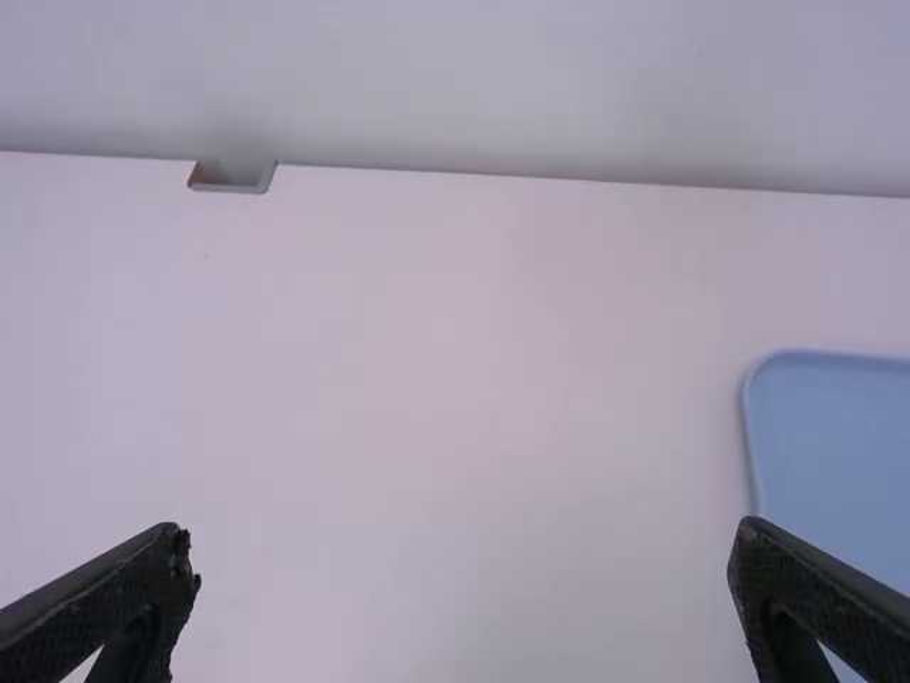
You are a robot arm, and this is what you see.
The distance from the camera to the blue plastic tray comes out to 31 centimetres.
